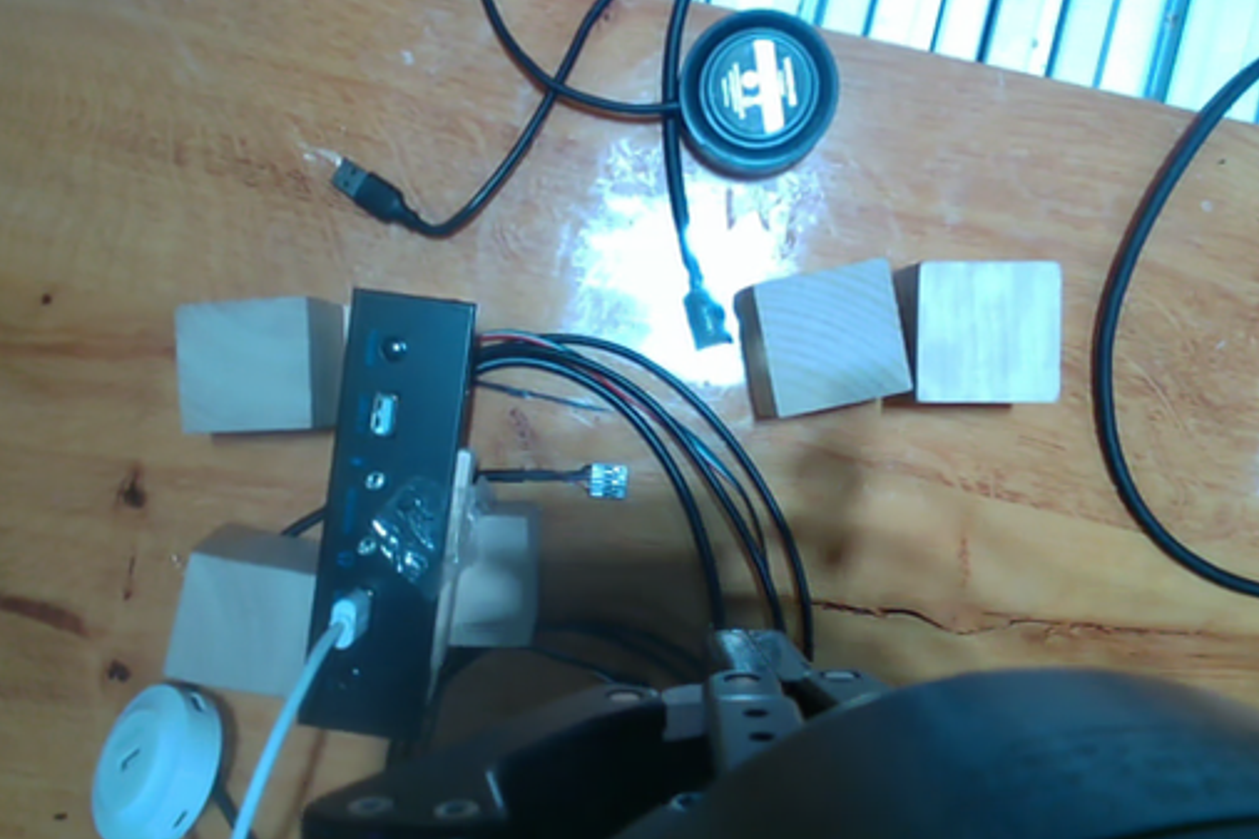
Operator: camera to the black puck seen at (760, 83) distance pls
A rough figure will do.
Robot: 43 centimeters
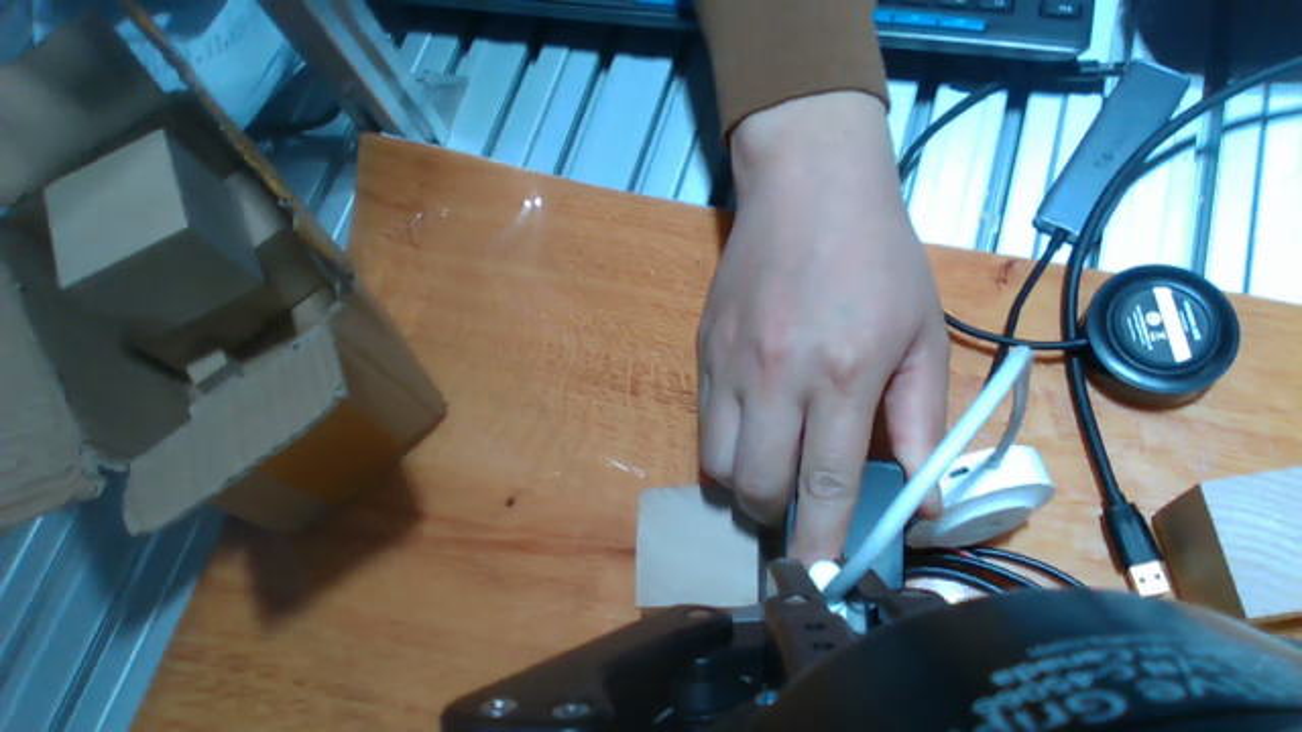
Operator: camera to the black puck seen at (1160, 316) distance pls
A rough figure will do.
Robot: 39 centimeters
